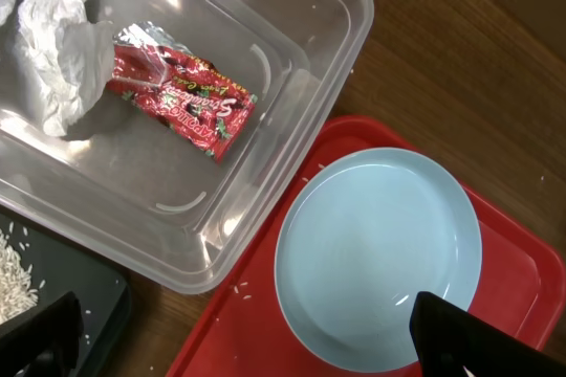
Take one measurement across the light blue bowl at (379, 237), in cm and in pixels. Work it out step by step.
Real size ≈ 18.6 cm
Edges: (298, 337), (454, 178)
Size in pixels = √((454 - 298)² + (337 - 178)²) = 223 px
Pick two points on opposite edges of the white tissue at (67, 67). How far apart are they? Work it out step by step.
Real size ≈ 5.2 cm
Edges: (31, 68), (113, 66)
Size in pixels = √((113 - 31)² + (68 - 66)²) = 82 px
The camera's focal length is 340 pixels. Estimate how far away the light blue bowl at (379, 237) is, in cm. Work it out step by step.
Distance from the camera = focal length × real size / size in pixels = 340 × 18.6 / 223 = 28.4 cm
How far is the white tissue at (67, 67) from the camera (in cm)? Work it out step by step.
Distance from the camera = focal length × real size / size in pixels = 340 × 5.2 / 82 = 21.6 cm
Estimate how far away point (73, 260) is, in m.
0.253
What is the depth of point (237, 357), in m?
0.279
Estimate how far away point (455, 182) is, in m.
0.283
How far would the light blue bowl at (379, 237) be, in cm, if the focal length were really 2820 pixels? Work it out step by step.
Distance from the camera = focal length × real size / size in pixels = 2820 × 18.6 / 223 = 235.2 cm
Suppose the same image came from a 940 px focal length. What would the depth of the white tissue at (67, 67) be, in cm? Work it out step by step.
Distance from the camera = focal length × real size / size in pixels = 940 × 5.2 / 82 = 59.6 cm
